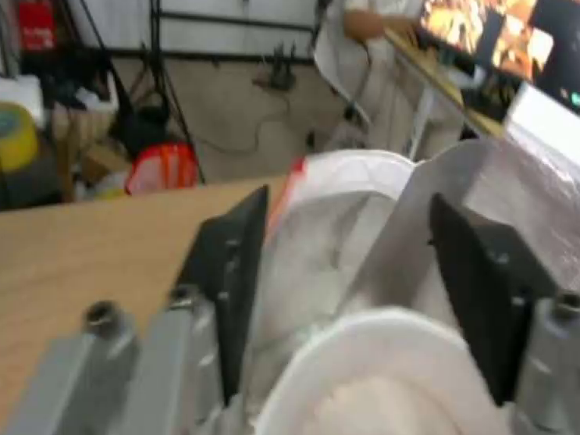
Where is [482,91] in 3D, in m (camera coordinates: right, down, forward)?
(0.684, -0.334, 1.285)

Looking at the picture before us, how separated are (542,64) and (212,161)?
1652 millimetres

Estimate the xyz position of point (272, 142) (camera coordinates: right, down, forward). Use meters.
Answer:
(-0.107, -0.366, 2.495)

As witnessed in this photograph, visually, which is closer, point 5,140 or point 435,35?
point 5,140

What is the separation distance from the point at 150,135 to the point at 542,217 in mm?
1962

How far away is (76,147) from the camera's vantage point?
164.5cm

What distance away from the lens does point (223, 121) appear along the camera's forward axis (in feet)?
8.271

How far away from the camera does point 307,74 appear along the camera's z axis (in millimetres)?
3301

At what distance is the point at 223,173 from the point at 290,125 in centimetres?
70.5

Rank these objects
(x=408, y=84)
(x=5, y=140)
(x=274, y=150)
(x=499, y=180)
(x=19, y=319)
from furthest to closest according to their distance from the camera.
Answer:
(x=274, y=150)
(x=408, y=84)
(x=5, y=140)
(x=19, y=319)
(x=499, y=180)

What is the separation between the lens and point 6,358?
43.7 centimetres

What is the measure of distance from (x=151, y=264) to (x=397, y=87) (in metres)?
1.521

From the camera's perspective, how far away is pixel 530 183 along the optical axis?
27.0 centimetres

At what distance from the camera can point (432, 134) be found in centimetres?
198.6

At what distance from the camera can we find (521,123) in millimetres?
280

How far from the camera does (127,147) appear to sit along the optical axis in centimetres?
190.4

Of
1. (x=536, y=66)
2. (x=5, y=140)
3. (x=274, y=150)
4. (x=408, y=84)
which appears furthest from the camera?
(x=274, y=150)

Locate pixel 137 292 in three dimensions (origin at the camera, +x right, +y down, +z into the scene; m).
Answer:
(-0.200, 0.075, 0.518)

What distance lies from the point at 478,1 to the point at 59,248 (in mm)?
1245

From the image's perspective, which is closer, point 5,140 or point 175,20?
point 5,140

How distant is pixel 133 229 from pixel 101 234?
0.141 feet

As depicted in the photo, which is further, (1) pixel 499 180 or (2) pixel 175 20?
(2) pixel 175 20

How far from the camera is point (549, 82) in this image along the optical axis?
112.7 centimetres
